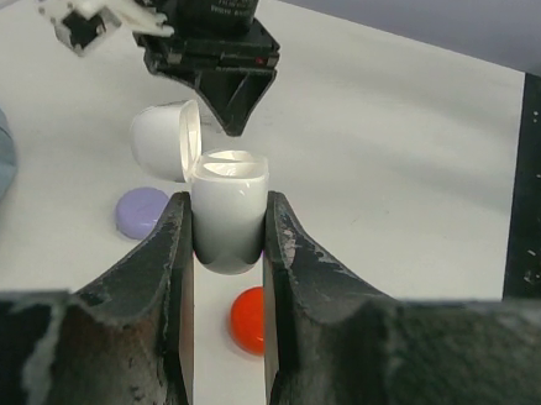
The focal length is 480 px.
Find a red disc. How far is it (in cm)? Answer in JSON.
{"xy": [248, 306], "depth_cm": 34.3}
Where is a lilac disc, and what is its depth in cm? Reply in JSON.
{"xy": [138, 209], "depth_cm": 40.2}
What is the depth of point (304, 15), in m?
0.74
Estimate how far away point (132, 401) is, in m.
0.06
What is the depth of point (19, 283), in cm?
36.1
